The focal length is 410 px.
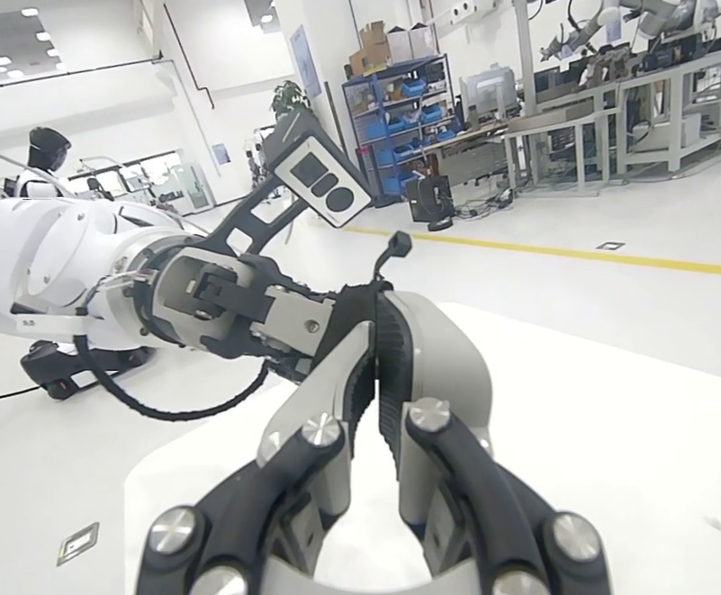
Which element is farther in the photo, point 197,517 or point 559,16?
point 559,16

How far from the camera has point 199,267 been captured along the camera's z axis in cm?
19.7

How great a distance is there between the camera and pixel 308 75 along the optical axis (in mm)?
5056

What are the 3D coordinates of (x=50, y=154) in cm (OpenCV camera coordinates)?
(-182.8, -83.5, 249.4)

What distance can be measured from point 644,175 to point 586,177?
45.7 cm

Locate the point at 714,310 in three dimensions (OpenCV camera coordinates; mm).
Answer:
(1440, 57, 1578)

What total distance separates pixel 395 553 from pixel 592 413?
252 millimetres

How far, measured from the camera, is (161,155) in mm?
6669

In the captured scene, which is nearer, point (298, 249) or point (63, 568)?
point (63, 568)

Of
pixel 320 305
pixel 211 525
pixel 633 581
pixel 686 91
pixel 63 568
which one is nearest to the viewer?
pixel 211 525

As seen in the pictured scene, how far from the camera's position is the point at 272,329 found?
163 millimetres

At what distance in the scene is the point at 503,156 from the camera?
13.511 ft

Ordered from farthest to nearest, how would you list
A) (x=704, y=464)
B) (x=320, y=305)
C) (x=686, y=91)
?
(x=686, y=91) → (x=704, y=464) → (x=320, y=305)

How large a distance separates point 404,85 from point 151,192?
4123 millimetres

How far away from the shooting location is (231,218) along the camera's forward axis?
26.3 cm

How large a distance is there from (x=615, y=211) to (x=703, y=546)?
3128mm

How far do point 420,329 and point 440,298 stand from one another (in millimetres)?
2370

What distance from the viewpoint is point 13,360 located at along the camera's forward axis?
3619mm

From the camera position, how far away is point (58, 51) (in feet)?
20.212

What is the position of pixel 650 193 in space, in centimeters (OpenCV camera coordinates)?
(217.9, -76.5, 297.4)

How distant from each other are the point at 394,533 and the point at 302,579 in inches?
13.24

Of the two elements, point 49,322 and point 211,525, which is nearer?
point 211,525

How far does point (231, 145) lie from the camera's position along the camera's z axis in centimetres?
695.2
